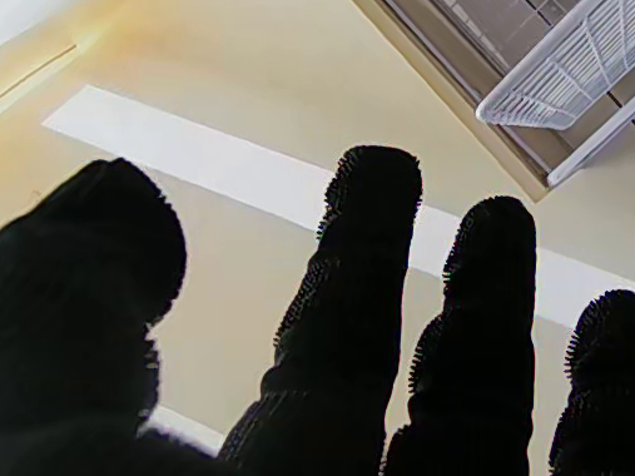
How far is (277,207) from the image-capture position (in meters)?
0.60

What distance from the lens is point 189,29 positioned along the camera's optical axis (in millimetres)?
652

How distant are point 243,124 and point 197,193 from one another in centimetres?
7.4

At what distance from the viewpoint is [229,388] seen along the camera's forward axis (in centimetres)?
61.6

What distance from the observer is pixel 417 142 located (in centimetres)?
55.8

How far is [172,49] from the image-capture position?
65.8 cm

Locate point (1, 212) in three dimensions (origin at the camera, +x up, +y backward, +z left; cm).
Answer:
(2.6, -72.1, 29.5)

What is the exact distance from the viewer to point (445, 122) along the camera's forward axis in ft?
1.80

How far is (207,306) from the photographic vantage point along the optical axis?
0.63 metres

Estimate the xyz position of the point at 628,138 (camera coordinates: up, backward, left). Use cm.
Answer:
(7.5, -48.4, -23.5)

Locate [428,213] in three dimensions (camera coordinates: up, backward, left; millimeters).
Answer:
(20, -550, -92)

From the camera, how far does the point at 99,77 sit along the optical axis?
2.261 ft

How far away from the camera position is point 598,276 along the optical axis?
0.49 m

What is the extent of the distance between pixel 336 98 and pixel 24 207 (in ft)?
1.07

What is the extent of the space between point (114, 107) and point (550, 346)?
1.480 ft

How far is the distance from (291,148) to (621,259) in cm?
29.1
